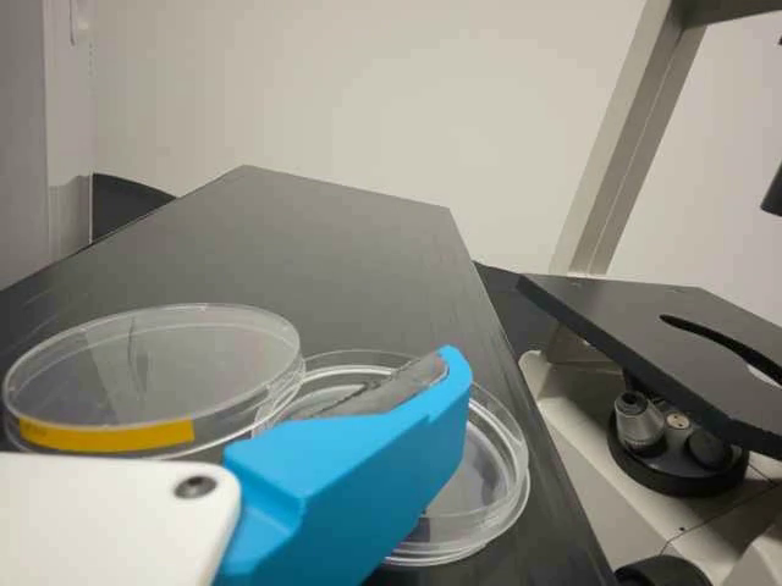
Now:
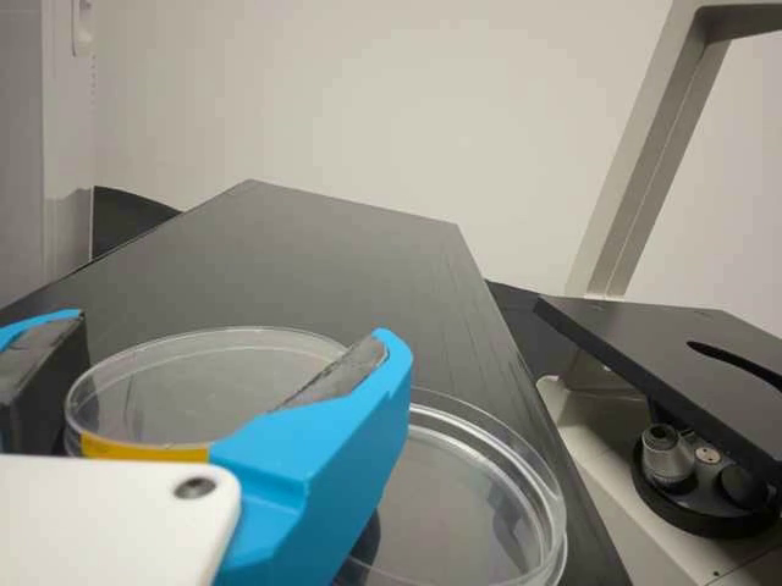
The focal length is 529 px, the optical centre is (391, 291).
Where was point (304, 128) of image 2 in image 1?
[299, 114]
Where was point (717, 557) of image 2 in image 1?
[684, 514]
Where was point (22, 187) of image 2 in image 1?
[27, 171]
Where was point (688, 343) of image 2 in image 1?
[661, 317]
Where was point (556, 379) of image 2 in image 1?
[538, 353]
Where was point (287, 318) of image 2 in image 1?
[281, 294]
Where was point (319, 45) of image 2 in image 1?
[313, 31]
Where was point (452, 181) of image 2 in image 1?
[446, 166]
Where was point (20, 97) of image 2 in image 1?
[23, 84]
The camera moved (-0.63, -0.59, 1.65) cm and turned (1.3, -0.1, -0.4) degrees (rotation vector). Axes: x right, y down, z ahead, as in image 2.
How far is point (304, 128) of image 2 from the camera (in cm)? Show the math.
In image 1: (299, 114)
Lens distortion: small
Corrected for the turn = (299, 114) rotated by (-1.3, 0.1, 0.4) degrees = (302, 127)
Shift in x = 302 - 304 = -2 px, too small to triangulate
Estimated depth ≈ 93.0 cm
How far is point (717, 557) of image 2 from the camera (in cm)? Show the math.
In image 1: (684, 514)
Lens distortion: small
Corrected for the turn = (684, 514) rotated by (-1.3, 0.1, 0.4) degrees = (687, 531)
Shift in x = 687 - 717 = -30 px
Pixels from centre = 687 - 391 = 296 px
Depth = (focal length × move right - pixels from centre × move ahead) / shift = (529 × (-0.63) - 296 × 1.65) / (-30) = (-333.27 - 488.4) / (-30) = -821.67 / (-30) = 27.4 cm
